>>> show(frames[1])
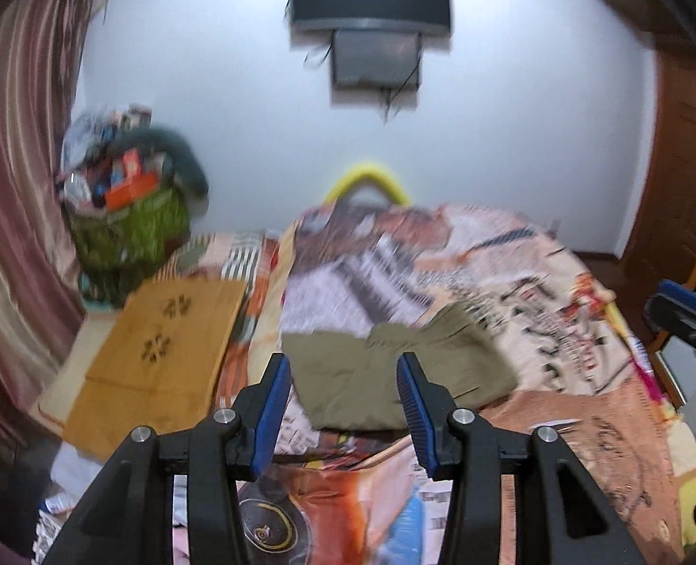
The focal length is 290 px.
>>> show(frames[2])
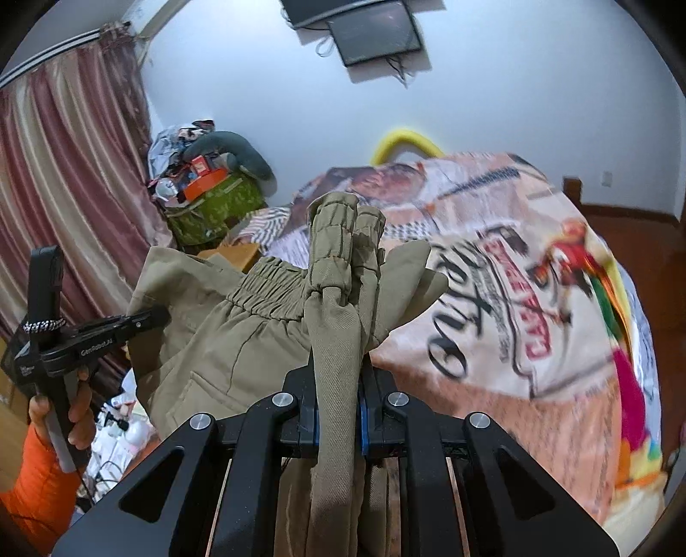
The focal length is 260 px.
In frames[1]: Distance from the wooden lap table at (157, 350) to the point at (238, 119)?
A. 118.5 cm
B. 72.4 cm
A. 118.5 cm
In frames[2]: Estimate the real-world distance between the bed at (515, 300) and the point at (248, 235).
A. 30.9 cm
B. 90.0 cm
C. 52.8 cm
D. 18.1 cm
B. 90.0 cm
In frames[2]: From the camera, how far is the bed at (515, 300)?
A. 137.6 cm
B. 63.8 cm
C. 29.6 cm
C. 29.6 cm
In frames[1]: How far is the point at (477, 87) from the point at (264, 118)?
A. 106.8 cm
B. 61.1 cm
A. 106.8 cm
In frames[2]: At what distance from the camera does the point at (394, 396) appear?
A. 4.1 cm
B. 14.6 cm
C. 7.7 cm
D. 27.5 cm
C. 7.7 cm
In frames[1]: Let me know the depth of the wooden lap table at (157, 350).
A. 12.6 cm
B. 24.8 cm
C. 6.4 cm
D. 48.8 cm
D. 48.8 cm
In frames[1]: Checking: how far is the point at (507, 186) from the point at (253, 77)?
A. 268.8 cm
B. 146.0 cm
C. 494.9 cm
B. 146.0 cm
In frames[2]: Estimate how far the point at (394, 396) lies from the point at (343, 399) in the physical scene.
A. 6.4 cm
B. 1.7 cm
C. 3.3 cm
B. 1.7 cm
